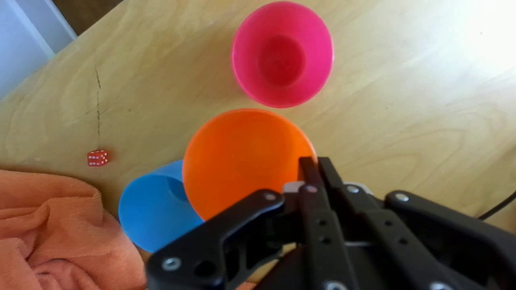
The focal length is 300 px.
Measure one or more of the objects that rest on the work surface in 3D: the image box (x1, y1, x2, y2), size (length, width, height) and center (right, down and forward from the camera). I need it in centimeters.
pink cup: [232, 2, 334, 108]; [7.6, 7.6, 7.6]; [2.1, -7.6, 26.5] cm
red die: [87, 150, 108, 167]; [1.8, 1.6, 1.6]; [-17.6, 1.4, 33.0] cm

